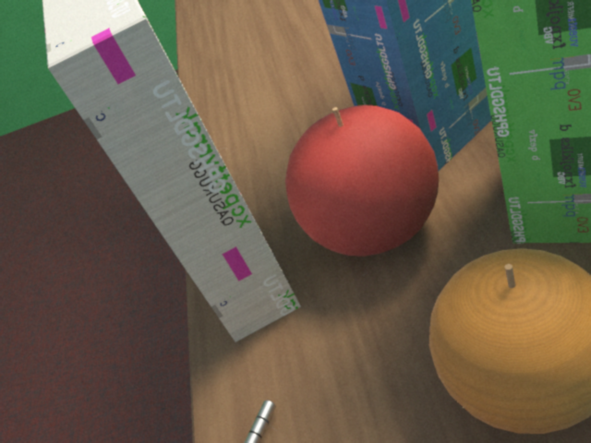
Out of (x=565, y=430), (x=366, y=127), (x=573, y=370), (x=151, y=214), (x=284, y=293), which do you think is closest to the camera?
(x=573, y=370)

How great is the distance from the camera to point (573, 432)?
24.4cm

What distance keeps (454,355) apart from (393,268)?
112 mm

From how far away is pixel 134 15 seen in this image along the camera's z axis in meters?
0.234

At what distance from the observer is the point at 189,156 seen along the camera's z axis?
0.266 metres

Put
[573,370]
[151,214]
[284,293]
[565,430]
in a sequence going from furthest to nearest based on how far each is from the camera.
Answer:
[284,293], [151,214], [565,430], [573,370]

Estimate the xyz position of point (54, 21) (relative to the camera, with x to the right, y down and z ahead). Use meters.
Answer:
(-0.102, -0.084, 0.264)

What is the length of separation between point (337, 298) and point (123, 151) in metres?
0.140

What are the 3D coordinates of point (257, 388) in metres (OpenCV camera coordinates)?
(-0.019, 0.082, 0.311)

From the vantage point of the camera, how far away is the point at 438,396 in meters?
0.274

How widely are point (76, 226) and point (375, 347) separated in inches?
72.57

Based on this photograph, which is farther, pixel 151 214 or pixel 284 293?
pixel 284 293

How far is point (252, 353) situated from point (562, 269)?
6.47 inches

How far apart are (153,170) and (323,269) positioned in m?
0.127

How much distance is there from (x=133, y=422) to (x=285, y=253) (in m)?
1.112

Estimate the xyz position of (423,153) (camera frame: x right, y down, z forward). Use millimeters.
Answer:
(63, -34, 311)

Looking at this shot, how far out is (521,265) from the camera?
0.230m

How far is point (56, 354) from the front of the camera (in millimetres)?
1589

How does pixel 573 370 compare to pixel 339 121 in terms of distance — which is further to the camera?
pixel 339 121

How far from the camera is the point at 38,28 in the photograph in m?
2.443

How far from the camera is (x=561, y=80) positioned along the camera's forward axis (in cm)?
24.7

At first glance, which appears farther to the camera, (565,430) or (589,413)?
(565,430)

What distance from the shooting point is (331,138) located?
31.0cm
